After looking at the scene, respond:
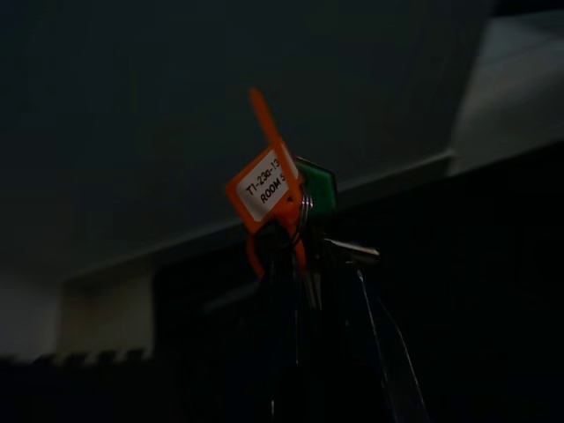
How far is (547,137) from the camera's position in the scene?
0.87m

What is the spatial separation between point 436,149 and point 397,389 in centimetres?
82.5

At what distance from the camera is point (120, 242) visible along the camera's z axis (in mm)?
862

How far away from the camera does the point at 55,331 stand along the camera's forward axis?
0.85m

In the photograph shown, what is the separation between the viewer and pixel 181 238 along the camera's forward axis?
879 mm

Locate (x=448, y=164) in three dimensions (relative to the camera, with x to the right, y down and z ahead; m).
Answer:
(0.383, -0.113, 0.853)

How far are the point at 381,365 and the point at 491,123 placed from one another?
40.25 inches

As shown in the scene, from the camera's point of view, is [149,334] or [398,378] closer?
[398,378]

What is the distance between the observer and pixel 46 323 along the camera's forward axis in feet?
2.75

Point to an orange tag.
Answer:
(262,187)

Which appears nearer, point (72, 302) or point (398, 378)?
point (398, 378)

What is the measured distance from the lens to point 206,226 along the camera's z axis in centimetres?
86.4

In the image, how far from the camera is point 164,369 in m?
0.85

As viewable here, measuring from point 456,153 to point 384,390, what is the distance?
0.95 metres

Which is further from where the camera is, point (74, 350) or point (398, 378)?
point (74, 350)

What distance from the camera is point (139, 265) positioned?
0.93 m

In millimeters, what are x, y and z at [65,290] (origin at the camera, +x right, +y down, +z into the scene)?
(-560, 199, 909)

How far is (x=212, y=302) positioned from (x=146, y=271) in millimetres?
218
